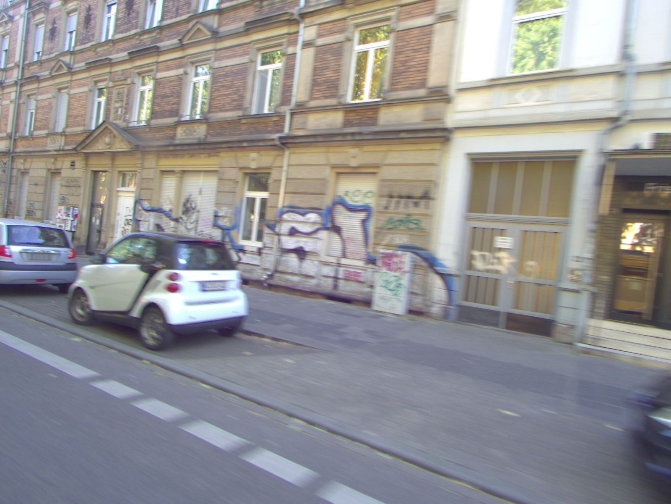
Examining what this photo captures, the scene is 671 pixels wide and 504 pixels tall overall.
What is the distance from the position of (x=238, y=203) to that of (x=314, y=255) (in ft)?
11.8

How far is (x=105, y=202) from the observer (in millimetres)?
16949

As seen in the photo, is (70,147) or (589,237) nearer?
(589,237)

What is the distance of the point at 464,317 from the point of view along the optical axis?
966 cm

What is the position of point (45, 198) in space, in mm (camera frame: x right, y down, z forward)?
(-14072, -2472, 19905)

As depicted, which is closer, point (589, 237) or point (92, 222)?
point (589, 237)

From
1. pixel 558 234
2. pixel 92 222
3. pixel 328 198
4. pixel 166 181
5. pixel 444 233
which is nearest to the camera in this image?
pixel 558 234

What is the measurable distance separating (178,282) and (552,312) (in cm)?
748

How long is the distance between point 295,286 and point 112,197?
10249mm

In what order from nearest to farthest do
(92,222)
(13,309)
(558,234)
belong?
(13,309), (558,234), (92,222)

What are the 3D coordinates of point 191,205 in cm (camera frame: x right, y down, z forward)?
(-515, -160, 1477)

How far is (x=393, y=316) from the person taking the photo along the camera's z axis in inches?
382

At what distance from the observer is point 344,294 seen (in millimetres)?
10842

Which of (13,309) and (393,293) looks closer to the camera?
(13,309)

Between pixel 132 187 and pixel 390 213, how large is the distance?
12.5 meters

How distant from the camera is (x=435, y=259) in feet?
32.7

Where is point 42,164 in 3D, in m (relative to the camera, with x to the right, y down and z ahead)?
(-14.32, -4.12, 20.07)

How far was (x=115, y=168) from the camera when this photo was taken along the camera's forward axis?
1699 cm

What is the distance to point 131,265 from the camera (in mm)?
5973

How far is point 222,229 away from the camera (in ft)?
44.4

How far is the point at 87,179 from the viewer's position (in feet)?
59.2

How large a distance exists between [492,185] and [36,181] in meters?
21.4

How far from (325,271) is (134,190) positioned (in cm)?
966
